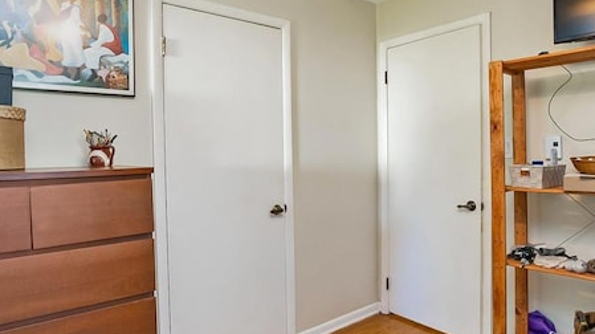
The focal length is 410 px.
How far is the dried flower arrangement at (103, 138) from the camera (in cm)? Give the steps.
Endpoints: (84, 137), (118, 137)
Physical size ≈ 15.0 cm
Size in pixels = 118 - 84 = 34 px
Depth = focal length * physical size / size in pixels = 410 * 15.0 / 34 = 180.9 cm
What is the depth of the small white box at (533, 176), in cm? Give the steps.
Endpoints: (508, 173), (565, 174)
Physical size ≈ 28.2 cm
Size in pixels = sqrt((565 - 508)^2 + (174 - 173)^2) = 57 px
Depth = focal length * physical size / size in pixels = 410 * 28.2 / 57 = 202.8 cm
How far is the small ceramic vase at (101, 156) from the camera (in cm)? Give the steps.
Endpoints: (87, 156), (114, 156)
Physical size ≈ 11.4 cm
Size in pixels = 114 - 87 = 27 px
Depth = focal length * physical size / size in pixels = 410 * 11.4 / 27 = 173.1 cm
